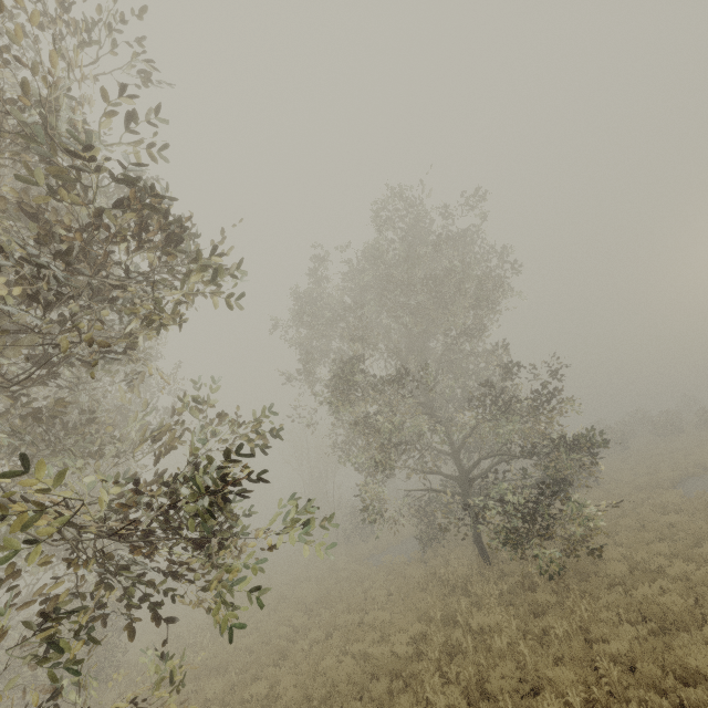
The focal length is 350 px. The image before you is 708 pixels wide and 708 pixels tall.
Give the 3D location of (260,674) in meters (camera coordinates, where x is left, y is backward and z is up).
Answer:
(2.92, -11.05, -9.99)

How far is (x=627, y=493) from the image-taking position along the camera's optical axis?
18484mm

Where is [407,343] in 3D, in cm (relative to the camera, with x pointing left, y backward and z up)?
(-252, -1664, 49)

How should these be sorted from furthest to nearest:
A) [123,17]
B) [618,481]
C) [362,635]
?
[618,481] → [362,635] → [123,17]

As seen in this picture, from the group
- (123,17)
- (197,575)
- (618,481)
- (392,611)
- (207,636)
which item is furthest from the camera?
(618,481)

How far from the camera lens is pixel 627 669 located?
7230 millimetres

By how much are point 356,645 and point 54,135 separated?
43.6ft

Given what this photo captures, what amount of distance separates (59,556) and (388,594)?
12.2 meters

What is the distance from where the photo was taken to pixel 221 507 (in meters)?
3.92

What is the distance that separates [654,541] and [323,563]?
18677 mm

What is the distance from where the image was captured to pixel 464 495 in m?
14.7

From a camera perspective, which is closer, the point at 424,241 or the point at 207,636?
the point at 424,241

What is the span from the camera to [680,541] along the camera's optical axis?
1147 cm

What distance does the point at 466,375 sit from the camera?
59.6 feet

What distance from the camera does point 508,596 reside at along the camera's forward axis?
1122 centimetres

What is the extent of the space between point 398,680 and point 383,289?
41.9 feet

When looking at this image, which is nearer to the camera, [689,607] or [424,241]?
[689,607]

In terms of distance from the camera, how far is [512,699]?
22.8 feet

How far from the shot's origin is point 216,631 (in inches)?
647

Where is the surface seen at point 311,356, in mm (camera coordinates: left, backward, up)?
(1899, -15781, -123)

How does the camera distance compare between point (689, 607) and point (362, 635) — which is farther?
point (362, 635)

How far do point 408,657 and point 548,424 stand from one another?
7994 millimetres

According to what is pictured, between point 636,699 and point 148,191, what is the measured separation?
10.7m
